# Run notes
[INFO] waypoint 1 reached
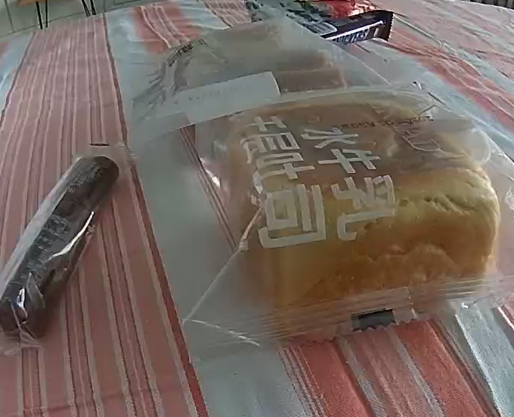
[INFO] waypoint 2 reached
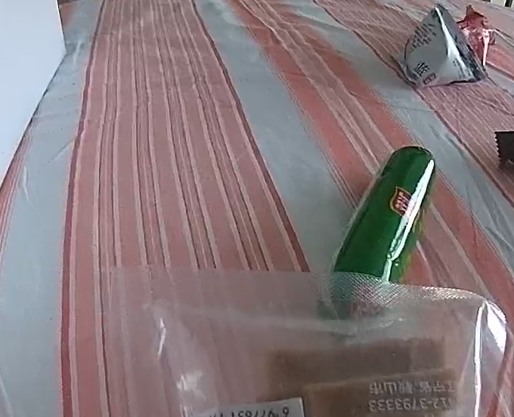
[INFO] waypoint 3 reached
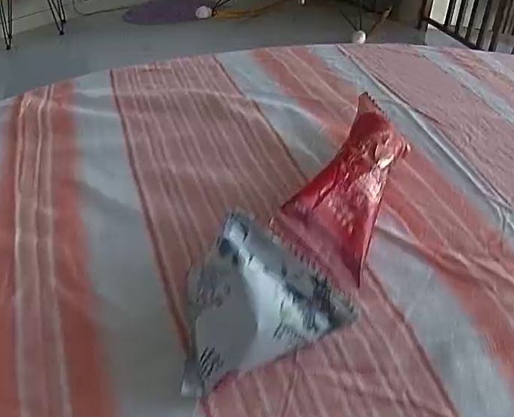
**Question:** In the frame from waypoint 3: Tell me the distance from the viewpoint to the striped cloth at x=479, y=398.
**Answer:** Roughly 14.2 centimeters.

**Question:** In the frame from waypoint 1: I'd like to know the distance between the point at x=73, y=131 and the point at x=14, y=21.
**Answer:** It's about 253.7 centimeters.

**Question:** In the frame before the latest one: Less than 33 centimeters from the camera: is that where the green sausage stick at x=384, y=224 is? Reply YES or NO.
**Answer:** YES

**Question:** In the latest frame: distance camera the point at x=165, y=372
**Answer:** Its depth is about 14.8 centimeters.

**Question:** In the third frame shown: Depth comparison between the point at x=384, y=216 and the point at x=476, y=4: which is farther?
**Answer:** The more distant is the point at x=476, y=4.

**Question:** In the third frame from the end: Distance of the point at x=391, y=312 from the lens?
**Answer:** That's 11.6 centimeters.

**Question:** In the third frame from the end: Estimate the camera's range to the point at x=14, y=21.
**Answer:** The depth is 220.2 centimeters.

